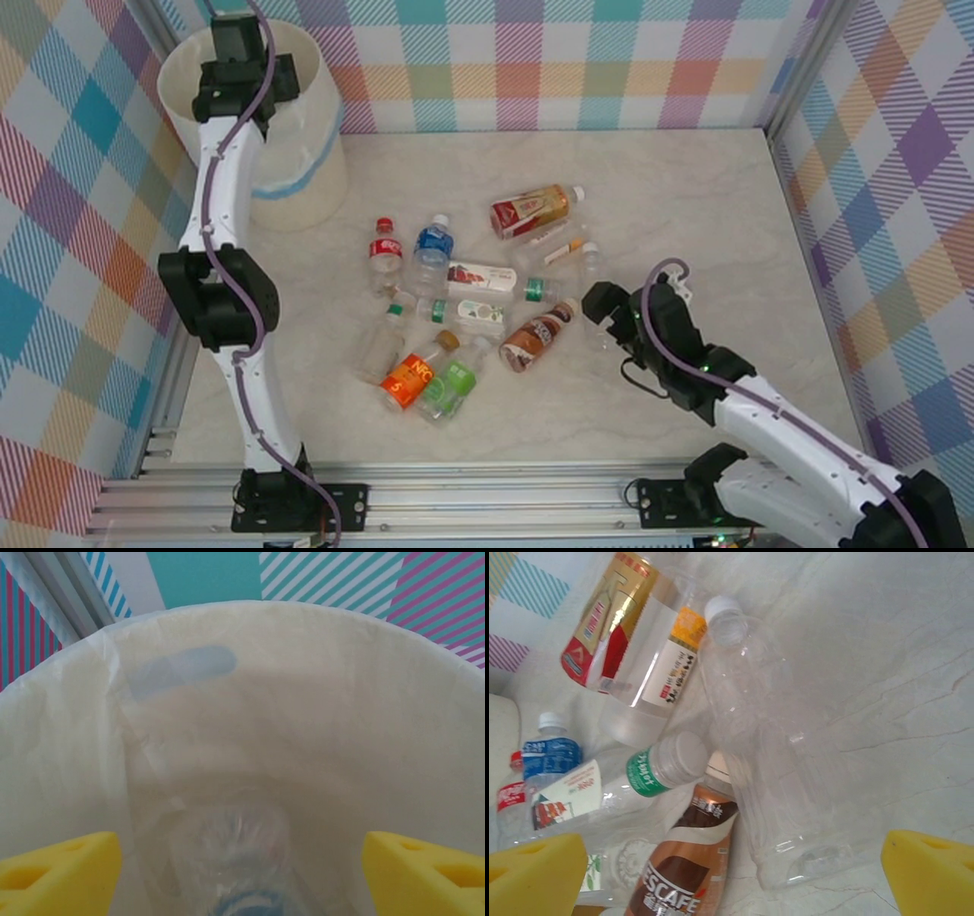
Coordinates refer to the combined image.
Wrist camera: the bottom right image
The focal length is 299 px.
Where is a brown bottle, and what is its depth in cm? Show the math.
Position in the image: (678, 871)
Edges: (667, 831), (727, 860)
Size in pixels = √((727 - 667)² + (860 - 831)²) = 67 px
Actual size ≈ 4.6 cm
Distance = focal length · actual size / size in pixels = 299 · 4.6 / 67 = 20.5 cm
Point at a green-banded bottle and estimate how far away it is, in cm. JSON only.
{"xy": [640, 772], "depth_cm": 23.3}
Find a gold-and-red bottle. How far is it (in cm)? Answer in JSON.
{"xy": [604, 620], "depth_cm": 28.5}
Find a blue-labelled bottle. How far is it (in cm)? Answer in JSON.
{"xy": [551, 756], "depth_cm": 34.6}
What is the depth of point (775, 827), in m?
0.197
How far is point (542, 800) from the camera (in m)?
0.288
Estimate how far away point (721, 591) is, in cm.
27.9
